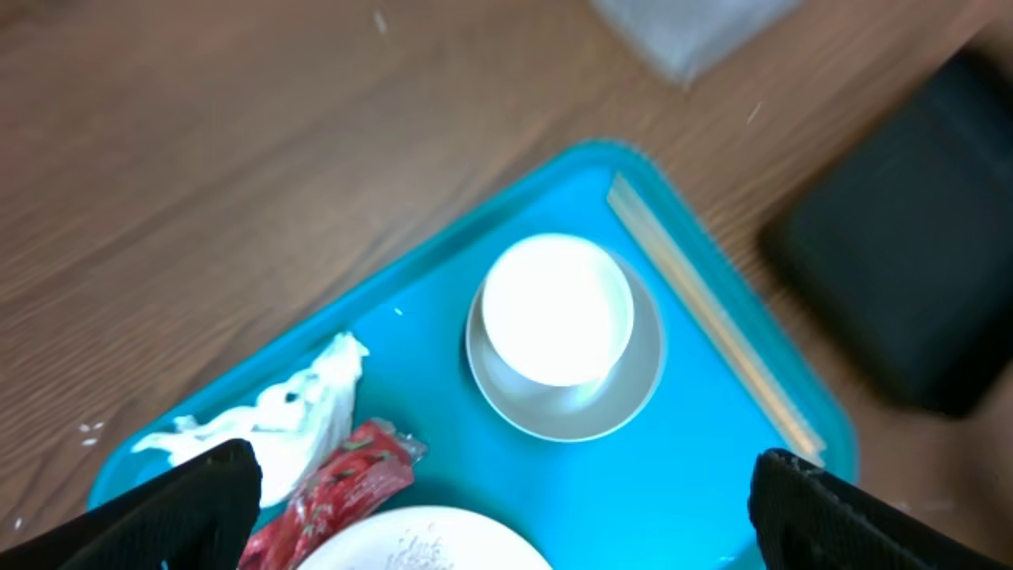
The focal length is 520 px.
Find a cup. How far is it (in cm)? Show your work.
Location: (557, 298)
Edges: (481, 310), (633, 310)
Apparent size = 633 - 481 = 152 px
Actual size ~ 7.7 cm
Depth = focal length * actual size / apparent size = 520 * 7.7 / 152 = 26.3 cm
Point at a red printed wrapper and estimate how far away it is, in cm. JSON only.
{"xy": [364, 474], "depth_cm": 29.5}
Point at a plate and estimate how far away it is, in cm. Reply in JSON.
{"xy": [417, 537], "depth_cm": 30.5}
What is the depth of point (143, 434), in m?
0.290
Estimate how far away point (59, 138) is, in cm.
32.7
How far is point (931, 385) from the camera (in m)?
0.369
